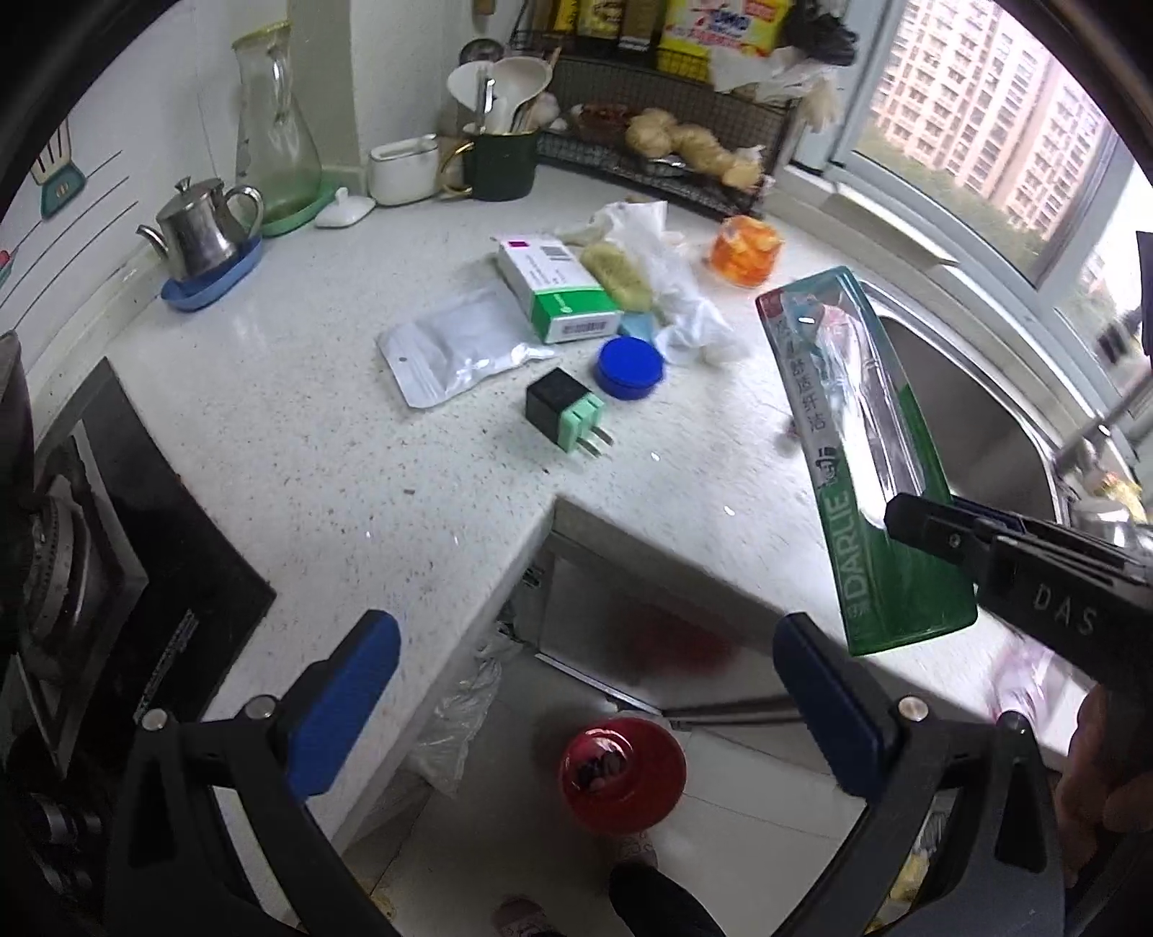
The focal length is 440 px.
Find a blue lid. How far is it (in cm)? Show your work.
Position in the image: (630, 365)
Endpoints: (596, 357), (661, 381)
Apparent span = √((661 − 596)² + (381 − 357)²) = 69 px
Actual span ≈ 4.3 cm
Distance from the camera = focal length × actual span / apparent span = 440 × 4.3 / 69 = 27.4 cm
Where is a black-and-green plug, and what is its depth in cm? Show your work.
Position in the image: (567, 416)
Endpoints: (549, 438), (590, 392)
Apparent span = √((590 − 549)² + (438 − 392)²) = 62 px
Actual span ≈ 3.4 cm
Distance from the camera = focal length × actual span / apparent span = 440 × 3.4 / 62 = 24.1 cm
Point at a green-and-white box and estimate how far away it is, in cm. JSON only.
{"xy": [558, 288], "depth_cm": 28.3}
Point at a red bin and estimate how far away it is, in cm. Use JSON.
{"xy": [624, 771], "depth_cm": 73.4}
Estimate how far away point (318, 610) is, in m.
0.182
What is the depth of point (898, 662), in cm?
20.2
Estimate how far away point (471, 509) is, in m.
0.221
